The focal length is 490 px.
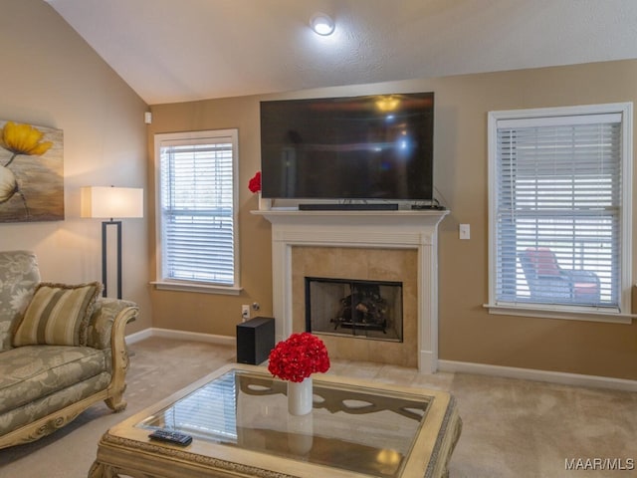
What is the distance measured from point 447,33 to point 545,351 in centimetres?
246

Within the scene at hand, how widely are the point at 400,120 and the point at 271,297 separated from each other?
1959mm

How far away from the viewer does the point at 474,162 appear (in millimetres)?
3854

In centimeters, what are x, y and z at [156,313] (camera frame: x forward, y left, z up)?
(510, 167, -77)

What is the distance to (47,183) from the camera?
155 inches

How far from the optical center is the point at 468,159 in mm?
3869

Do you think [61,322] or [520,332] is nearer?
[61,322]

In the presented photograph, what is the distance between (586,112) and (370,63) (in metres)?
1.64

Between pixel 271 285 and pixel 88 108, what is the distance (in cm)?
226

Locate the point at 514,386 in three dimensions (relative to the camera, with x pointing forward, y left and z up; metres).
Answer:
(3.62, -1.44, -1.09)

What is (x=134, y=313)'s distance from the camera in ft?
10.7

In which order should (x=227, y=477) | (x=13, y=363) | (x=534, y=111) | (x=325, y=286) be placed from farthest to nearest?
(x=325, y=286) > (x=534, y=111) > (x=13, y=363) > (x=227, y=477)

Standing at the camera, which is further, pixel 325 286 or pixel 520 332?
pixel 325 286

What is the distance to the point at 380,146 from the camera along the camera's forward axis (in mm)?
3881

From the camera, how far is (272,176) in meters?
4.21

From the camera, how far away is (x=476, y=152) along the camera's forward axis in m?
3.85

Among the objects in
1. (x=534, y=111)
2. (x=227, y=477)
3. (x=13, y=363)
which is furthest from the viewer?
(x=534, y=111)

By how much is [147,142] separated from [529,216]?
12.0 ft

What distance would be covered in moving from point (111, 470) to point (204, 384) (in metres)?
0.66

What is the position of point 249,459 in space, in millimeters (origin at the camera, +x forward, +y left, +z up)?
(1838, 258, -822)

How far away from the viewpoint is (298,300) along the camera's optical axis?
4.43 metres

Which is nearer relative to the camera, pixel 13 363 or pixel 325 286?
pixel 13 363

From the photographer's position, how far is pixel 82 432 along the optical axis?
294 centimetres
